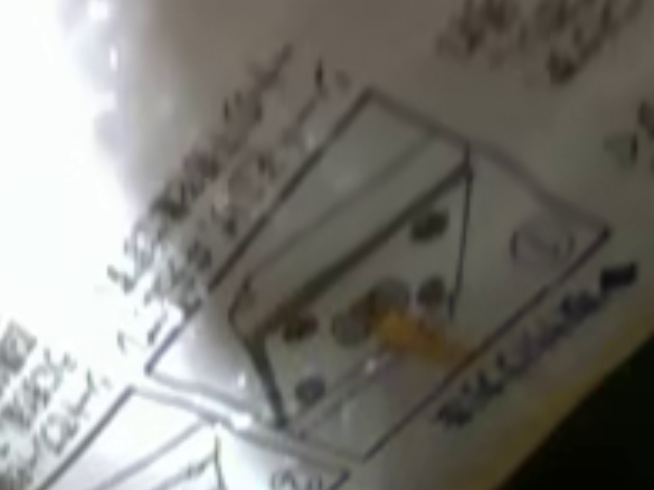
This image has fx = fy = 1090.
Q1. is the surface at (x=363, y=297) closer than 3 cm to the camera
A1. No.

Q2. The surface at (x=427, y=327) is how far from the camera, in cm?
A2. 7.7 cm or so.

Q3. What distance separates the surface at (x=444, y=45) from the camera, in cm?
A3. That's 6.2 cm.

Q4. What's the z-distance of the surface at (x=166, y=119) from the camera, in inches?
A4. 2.7 in or so.

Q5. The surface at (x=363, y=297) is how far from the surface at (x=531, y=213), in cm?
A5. Roughly 1.4 cm.

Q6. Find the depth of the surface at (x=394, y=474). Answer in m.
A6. Somewhere near 0.089 m.

